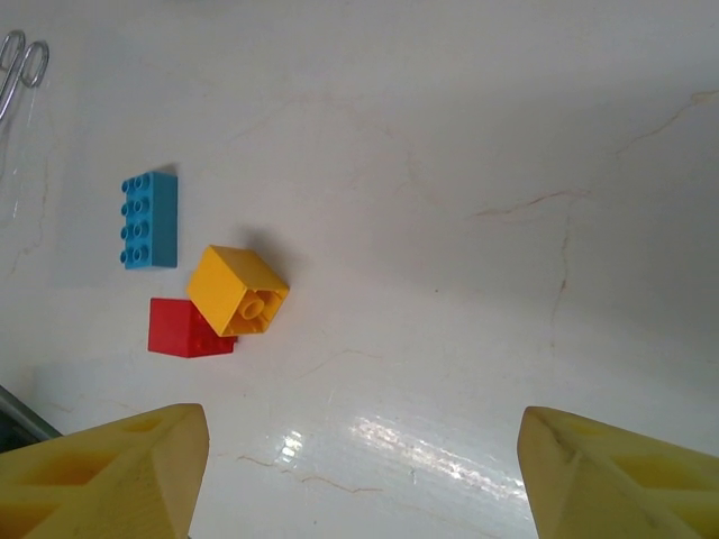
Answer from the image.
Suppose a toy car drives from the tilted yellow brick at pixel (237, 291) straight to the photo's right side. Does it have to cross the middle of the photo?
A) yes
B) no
A
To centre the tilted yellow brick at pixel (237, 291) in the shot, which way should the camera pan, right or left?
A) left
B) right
A
